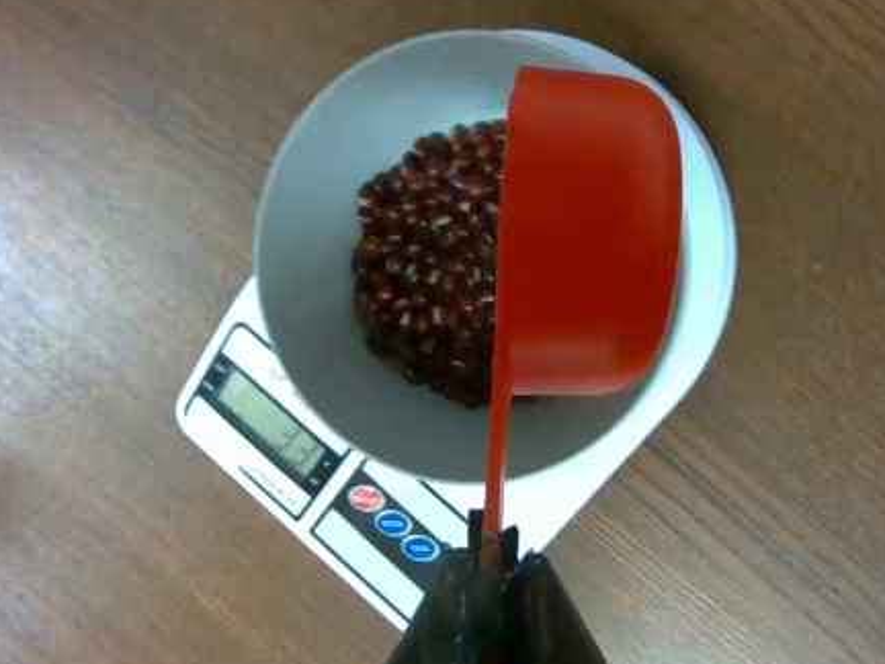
### How far must the end effector move forward until its tips are level with the bowl seen at 300,242, in cm? Reply in plain English.
12.0 cm or so.

### How far must the end effector move forward until its tips are level with the red scoop seen at 586,228, in cm? Reply in plain English.
2.2 cm or so.

### Compared with the jaws, is the red scoop seen at 586,228 on the left or the right? Reply in plain English.
The answer is right.

### Tell me which way, left or right, the TCP should go for the bowl seen at 300,242. Reply in plain English.
The bowl seen at 300,242? left.

### Up or down relative to the camera picture to get the arm pointing at the red scoop seen at 586,228? Reply in plain English.
The gripper should go up.

